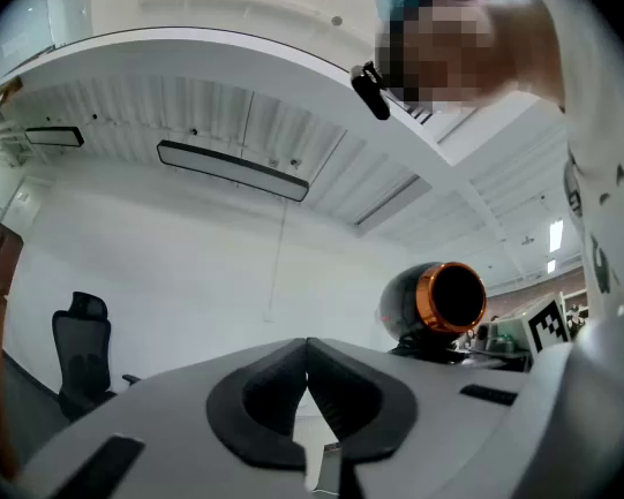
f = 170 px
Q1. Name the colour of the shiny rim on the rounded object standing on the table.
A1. Copper orange

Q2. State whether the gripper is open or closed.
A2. The gripper looks closed, with its fingertips together.

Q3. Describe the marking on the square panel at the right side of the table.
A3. It has a blocky black-and-white pattern, like a printed marker.

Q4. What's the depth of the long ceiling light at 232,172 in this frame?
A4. 1.11 m.

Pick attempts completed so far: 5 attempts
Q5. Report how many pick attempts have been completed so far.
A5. 5 attempts have been completed so far.

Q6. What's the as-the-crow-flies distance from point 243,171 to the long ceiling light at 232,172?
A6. 0.09 m.

